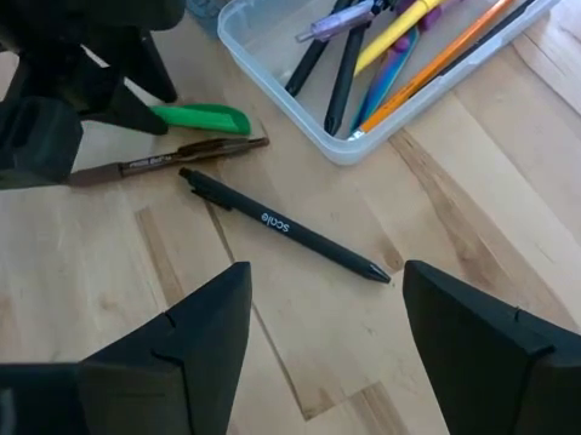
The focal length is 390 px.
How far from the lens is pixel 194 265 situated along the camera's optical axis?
238 mm

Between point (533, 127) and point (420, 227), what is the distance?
0.321 ft

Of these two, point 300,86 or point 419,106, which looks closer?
point 419,106

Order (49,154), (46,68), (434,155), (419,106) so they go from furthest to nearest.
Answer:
(434,155), (419,106), (46,68), (49,154)

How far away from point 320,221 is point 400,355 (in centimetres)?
8.7

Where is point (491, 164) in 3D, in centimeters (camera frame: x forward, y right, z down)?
(23.6, 12.2, -3.2)

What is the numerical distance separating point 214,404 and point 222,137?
21.4 centimetres

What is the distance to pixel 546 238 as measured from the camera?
216mm

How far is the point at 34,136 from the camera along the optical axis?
160 mm

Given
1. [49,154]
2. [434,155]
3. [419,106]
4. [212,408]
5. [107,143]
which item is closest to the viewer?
[212,408]

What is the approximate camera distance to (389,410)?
0.647 feet

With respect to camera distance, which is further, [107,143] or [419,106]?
[107,143]

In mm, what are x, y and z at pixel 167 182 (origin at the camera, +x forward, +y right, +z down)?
(260, -80, -23)

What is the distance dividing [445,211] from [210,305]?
0.613 feet

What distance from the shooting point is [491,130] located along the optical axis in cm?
24.4

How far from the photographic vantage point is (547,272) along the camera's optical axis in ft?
0.689

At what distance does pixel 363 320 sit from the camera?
214mm

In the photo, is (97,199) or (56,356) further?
(97,199)

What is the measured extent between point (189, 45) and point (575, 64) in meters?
0.269

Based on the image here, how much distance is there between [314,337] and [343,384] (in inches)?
1.10

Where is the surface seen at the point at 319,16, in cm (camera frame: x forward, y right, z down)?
(28.9, 2.1, -14.8)

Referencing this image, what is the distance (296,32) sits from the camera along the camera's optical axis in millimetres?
287

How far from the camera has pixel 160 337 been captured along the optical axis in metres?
0.065
